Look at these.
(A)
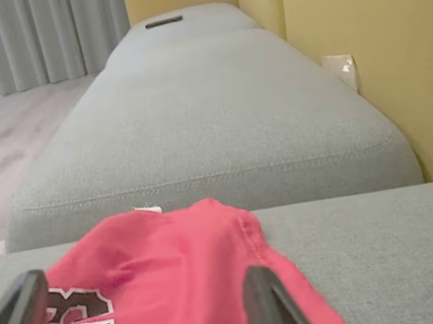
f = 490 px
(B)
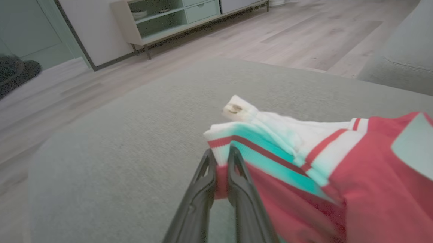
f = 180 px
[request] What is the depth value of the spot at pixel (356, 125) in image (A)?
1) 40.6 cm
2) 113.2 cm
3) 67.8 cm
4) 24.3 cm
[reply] 3)
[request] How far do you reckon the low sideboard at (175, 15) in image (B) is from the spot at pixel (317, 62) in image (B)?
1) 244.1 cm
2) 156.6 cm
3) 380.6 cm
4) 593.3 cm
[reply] 2)
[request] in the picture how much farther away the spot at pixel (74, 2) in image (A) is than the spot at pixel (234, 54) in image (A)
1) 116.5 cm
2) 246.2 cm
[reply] 2)
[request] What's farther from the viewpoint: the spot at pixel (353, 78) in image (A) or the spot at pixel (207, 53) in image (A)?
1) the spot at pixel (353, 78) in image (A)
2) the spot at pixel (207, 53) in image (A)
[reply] 2)
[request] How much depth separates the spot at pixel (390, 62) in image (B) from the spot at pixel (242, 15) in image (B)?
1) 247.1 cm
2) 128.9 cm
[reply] 1)
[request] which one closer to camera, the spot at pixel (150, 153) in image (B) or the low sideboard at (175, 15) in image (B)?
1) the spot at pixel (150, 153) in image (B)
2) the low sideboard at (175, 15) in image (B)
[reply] 1)
